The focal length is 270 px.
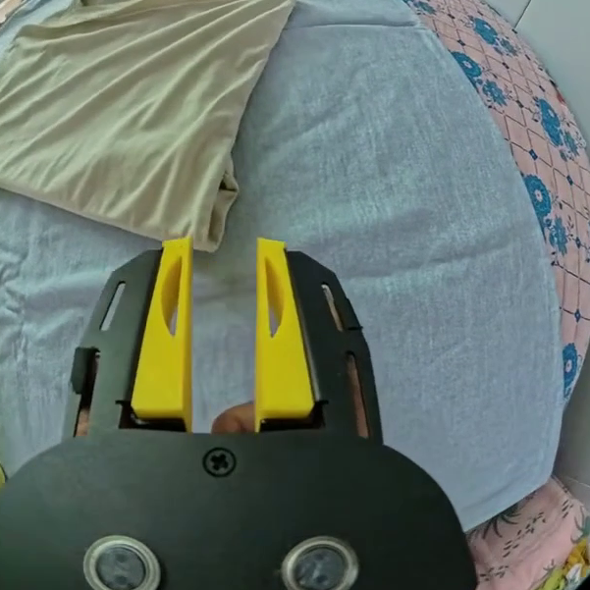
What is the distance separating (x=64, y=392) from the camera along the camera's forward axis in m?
0.22

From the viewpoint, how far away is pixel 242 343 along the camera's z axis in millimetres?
249

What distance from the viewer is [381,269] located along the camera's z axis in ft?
0.86

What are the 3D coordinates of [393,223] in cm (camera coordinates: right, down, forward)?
(10.1, -6.8, 26.7)

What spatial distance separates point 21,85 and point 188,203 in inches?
19.74

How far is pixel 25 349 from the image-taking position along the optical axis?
21.8 cm

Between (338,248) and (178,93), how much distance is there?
0.27 metres

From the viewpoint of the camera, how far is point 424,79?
290 millimetres

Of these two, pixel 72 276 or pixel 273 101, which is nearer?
pixel 72 276

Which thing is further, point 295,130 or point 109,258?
point 295,130

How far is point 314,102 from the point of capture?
10.76 inches

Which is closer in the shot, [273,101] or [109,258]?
[109,258]

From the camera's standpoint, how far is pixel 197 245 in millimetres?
241

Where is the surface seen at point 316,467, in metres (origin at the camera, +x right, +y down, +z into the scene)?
(0.006, 0.036, 0.052)

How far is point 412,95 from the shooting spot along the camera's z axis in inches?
11.23

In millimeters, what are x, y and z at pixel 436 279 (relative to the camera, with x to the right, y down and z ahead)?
(145, -12, 267)

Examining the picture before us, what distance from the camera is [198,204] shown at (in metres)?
0.24

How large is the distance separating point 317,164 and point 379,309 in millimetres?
158

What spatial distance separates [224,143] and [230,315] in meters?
0.17

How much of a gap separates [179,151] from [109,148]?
0.10 metres

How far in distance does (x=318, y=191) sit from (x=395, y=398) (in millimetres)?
215
